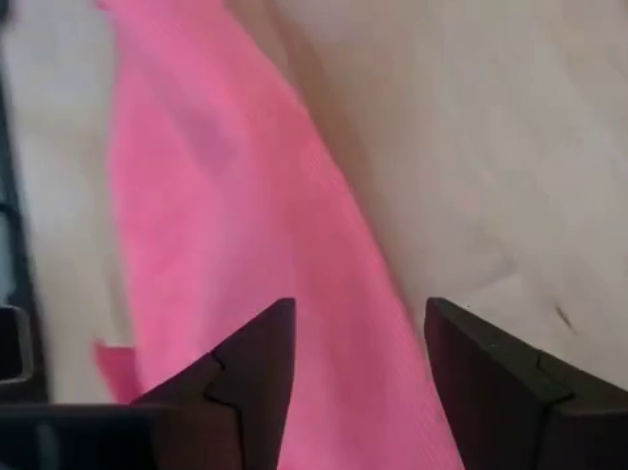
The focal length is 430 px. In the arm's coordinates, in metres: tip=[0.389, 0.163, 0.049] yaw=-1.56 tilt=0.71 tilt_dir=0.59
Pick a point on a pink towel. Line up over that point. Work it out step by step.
Pink towel: pixel (245, 233)
Going straight down, the gripper lands at: (419, 319)
Gap right in the image ~ -0.069 m
Gap up in the image ~ 0.037 m
Image right, in the arm's axes = (cos(yaw), sin(yaw)) = (cos(-1.56), sin(-1.56)) = (0.011, -1.000)
Image up, in the arm's axes = (-sin(yaw), cos(yaw)) = (1.000, 0.011)
Move = gap right * image right + gap up * image up = -0.069 * (0.011, -1.000) + 0.037 * (1.000, 0.011) = (0.036, 0.069) m
New position = tip + move = (0.389, 0.163) + (0.036, 0.069) = (0.425, 0.232) m
Distance to move = sqrt(0.036**2 + 0.069**2) = 0.078 m
Already lined up (within 0.02 m)? 0.078 >= 0.02, so no
